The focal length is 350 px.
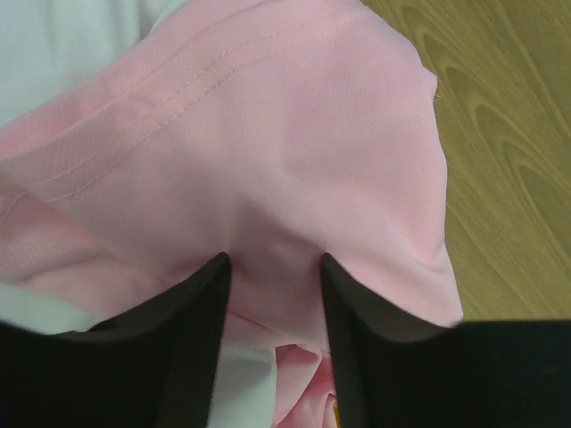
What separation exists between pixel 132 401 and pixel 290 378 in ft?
0.39

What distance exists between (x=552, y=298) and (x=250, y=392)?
26.3 cm

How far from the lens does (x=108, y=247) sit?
12.8cm

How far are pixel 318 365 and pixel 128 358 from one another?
0.13 metres

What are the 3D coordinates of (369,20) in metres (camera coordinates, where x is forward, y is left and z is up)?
(0.144, -0.034, 0.083)

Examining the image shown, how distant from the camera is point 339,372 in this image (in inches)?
3.93

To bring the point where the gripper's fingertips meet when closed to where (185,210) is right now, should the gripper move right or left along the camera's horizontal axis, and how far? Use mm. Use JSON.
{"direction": "left", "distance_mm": 32}

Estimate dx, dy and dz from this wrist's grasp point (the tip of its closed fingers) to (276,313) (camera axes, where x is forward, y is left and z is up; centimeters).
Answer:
(-0.1, -0.1, -2.2)

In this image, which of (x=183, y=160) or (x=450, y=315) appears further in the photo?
(x=450, y=315)

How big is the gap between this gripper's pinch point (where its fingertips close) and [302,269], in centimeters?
1.4

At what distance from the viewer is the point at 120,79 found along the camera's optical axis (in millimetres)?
120

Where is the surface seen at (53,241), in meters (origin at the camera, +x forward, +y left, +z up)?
(0.124, 0.084, -0.008)

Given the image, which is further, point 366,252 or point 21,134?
point 366,252

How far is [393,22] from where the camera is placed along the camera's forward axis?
0.23m

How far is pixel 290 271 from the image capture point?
143mm

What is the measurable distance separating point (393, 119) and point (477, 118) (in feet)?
0.47

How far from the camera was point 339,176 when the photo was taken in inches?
5.60

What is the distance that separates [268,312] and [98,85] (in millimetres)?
107

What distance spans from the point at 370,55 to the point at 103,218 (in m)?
0.12

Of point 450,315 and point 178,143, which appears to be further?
point 450,315

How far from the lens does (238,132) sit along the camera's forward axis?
0.13m

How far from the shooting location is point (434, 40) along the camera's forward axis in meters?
0.23

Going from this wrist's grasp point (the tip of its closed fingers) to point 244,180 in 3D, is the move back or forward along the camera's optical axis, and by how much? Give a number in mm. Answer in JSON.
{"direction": "back", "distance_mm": 19}

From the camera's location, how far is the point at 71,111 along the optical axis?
11.8cm

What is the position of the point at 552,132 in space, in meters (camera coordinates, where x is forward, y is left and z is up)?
(0.261, -0.200, 0.065)

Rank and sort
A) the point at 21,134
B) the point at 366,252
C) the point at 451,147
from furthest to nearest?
1. the point at 451,147
2. the point at 366,252
3. the point at 21,134

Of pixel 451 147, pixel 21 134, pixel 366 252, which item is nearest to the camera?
pixel 21 134
